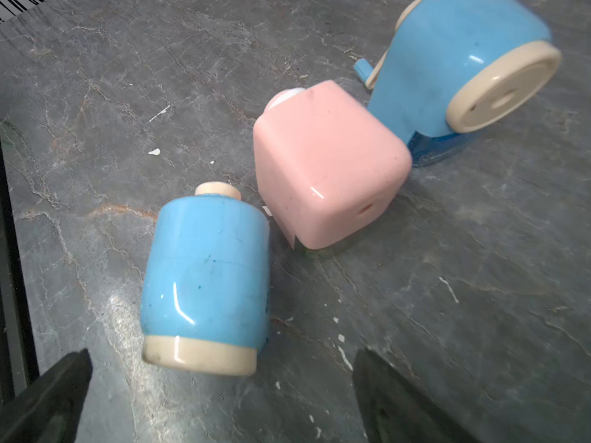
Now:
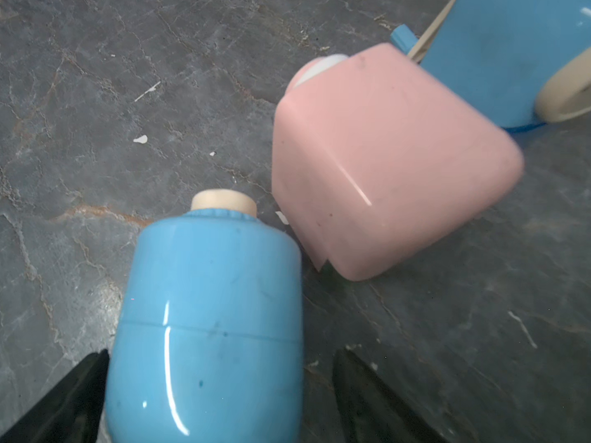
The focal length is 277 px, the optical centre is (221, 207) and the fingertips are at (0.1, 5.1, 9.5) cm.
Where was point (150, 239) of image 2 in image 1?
[167, 213]
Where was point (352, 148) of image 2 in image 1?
[301, 152]
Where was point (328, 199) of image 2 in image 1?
[288, 187]
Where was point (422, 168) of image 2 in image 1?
[344, 163]
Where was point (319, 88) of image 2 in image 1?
[282, 112]
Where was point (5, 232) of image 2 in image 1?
[46, 226]
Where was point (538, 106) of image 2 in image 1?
[448, 120]
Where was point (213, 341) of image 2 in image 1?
[207, 265]
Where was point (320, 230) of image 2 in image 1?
[288, 212]
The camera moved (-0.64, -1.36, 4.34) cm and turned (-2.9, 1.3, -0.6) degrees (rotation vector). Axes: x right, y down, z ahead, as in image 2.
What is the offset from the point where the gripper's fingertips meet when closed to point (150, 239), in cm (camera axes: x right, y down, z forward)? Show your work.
Match in image 1: (167, 213)
Lens distortion: small
Corrected for the turn = (167, 213) rotated by (2.9, -1.3, 0.6) degrees = (160, 198)
Parallax in y = 198 − 239 = -41 px
Pixels from centre = 198 − 207 = -9 px
Depth = (focal length × move down − pixels from centre × move ahead) ÷ parallax = (277 × (-1.36) − (-9) × 4.34) ÷ (-41) = (-376.72 − (-39.06)) ÷ (-41) = -337.66 ÷ (-41) = 8.2 cm
Right of the camera = (x − centre x) × depth ÷ focal length = (150 − 221) × 8.2 ÷ 277 = -2.1 cm
Down from the camera = (y − centre y) × depth ÷ focal length = (239 − 207) × 8.2 ÷ 277 = 0.9 cm
From the fingertips = (right, down, depth) − fingertips = (-2.1, 0.9, 8.2) − (0.1, 5.1, 9.5) = (-2.2, -4.2, -1.3) cm
Would closing now pinch that exact spot? no
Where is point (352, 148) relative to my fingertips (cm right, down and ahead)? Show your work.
Match in image 1: (301, 152)
Lens distortion: small
Corrected for the turn = (301, 152) rotated by (2.9, -1.3, 0.6) degrees = (296, 138)
Parallax in x = 296 − 352 = -56 px
Pixels from centre = 296 − 221 = 75 px
Depth = (focal length × move right − pixels from centre × move ahead) ÷ parallax = (277 × (-0.64) − 75 × 4.34) ÷ (-56) = (-177.28 − 325.5) ÷ (-56) = -502.78 ÷ (-56) = 9.0 cm
Right of the camera = (x − centre x) × depth ÷ focal length = (352 − 221) × 9.0 ÷ 277 = 4.3 cm
Down from the camera = (y − centre y) × depth ÷ focal length = (148 − 207) × 9.0 ÷ 277 = -1.9 cm
From the fingertips = (right, down, depth) − fingertips = (4.3, -1.9, 9.0) − (0.1, 5.1, 9.5) = (4.2, -7.0, -0.5) cm
Would closing now pinch that exact spot? no
